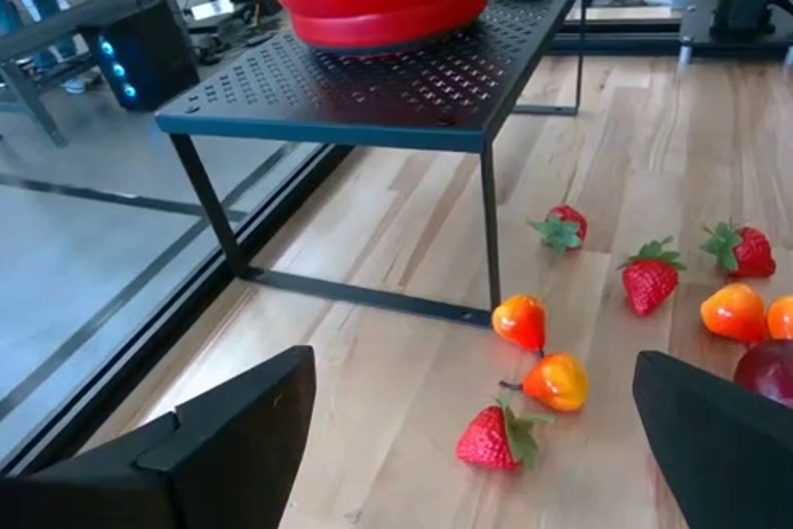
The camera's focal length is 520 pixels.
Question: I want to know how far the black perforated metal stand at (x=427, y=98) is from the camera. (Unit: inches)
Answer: 11.3in

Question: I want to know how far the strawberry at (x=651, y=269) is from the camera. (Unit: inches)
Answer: 12.7in

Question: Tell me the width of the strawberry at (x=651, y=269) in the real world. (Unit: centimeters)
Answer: 4.1cm

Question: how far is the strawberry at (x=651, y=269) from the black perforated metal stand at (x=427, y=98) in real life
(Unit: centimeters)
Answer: 17.1cm

